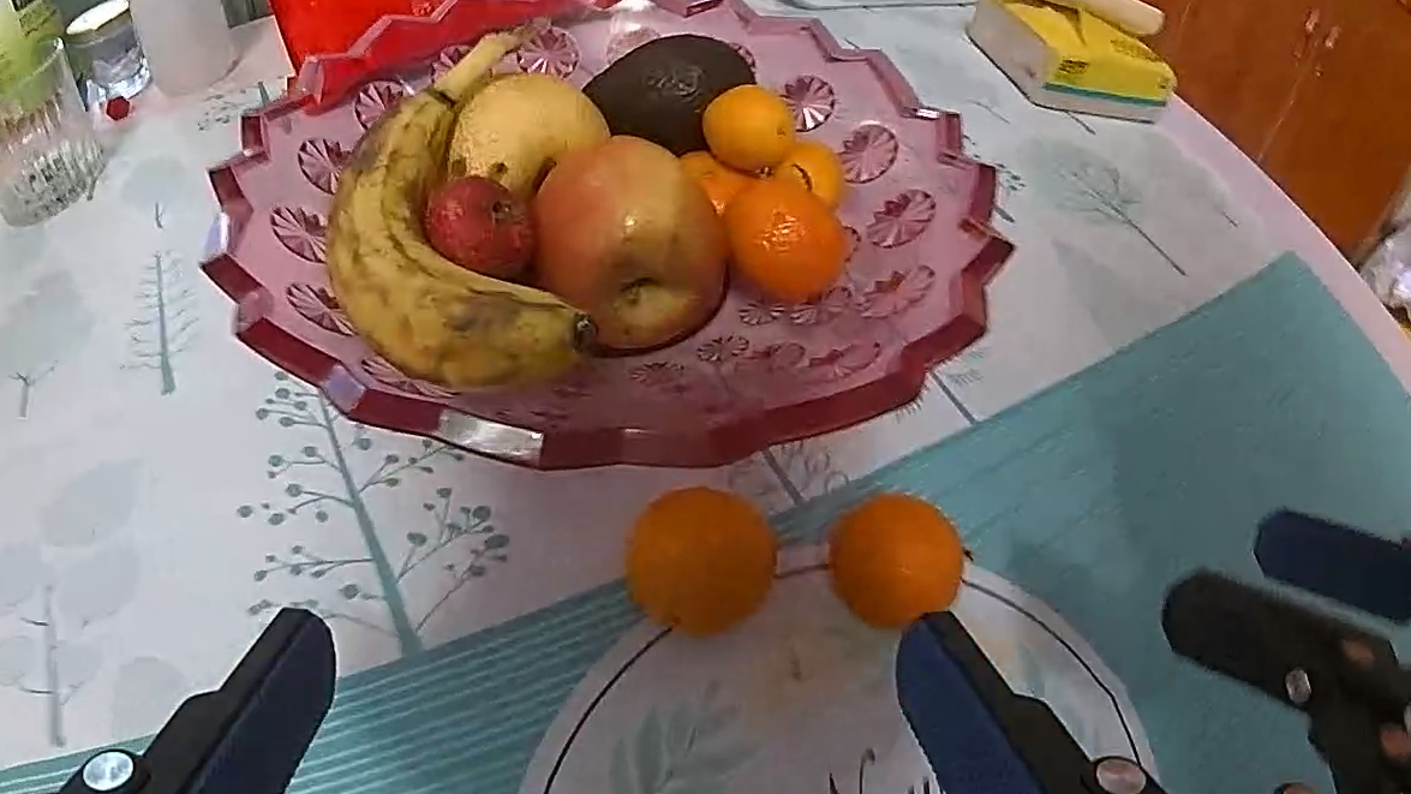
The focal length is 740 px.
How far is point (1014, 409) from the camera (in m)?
0.254
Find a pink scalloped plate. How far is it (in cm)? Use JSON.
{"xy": [927, 228], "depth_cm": 23.6}
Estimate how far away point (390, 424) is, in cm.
16.2
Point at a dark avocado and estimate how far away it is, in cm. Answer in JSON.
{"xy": [661, 87], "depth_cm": 27.3}
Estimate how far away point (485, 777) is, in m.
0.179
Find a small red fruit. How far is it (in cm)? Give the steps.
Pixel: (474, 222)
Opposite edges: (427, 206), (534, 242)
Span in the image = √((534 - 427)² + (242 - 206)²) = 113 px
Actual span ≈ 3.5 cm
Depth = focal length × actual span / span in the image = 740 × 3.5 / 113 = 22.9 cm
